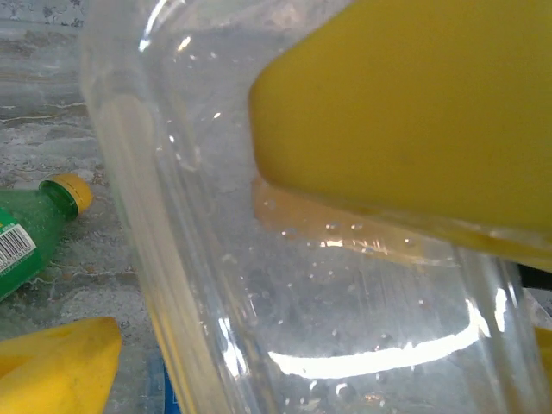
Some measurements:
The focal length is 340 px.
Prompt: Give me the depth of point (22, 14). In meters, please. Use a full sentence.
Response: The camera sees point (22, 14) at a depth of 0.358 m.

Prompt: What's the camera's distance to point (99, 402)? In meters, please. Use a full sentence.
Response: Point (99, 402) has a depth from the camera of 0.086 m.

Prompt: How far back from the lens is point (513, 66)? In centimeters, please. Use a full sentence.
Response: Point (513, 66) appears at a camera distance of 2.9 cm.

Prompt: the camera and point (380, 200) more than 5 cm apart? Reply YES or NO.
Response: NO

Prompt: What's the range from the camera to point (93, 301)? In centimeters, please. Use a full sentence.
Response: From the lens, point (93, 301) is about 23.4 cm away.

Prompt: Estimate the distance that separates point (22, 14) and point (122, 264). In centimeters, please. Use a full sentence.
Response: The distance from point (22, 14) to point (122, 264) is 31.0 cm.

